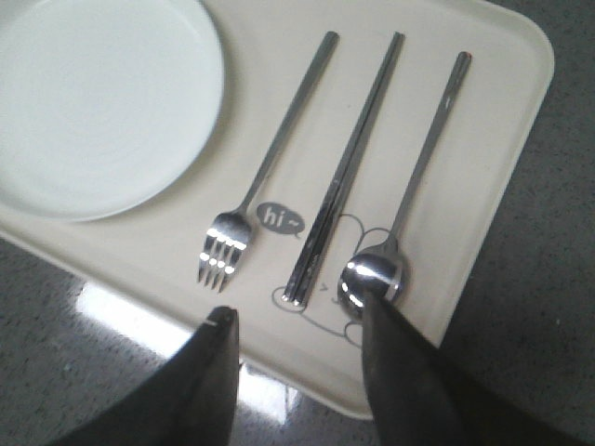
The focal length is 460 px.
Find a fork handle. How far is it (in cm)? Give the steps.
Location: (319, 62)
Opposite edges: (242, 211), (334, 32)
Apparent span = sqrt((334 - 242)**2 + (211 - 32)**2) = 201 px
Real span ~ 13.4 cm
Depth = focal length * real span / apparent span = 460 * 13.4 / 201 = 30.7 cm
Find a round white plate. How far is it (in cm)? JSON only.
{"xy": [112, 83], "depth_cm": 30.5}
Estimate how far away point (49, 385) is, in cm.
27.4
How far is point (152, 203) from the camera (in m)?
0.29
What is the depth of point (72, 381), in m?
0.27
